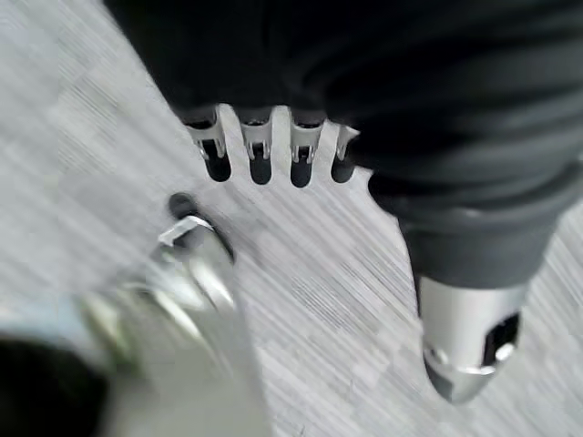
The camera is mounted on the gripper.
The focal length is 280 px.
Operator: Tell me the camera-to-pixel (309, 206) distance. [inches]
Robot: 26.5 in
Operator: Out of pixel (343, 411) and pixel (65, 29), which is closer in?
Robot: pixel (65, 29)
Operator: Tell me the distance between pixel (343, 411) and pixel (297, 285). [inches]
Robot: 13.8 in
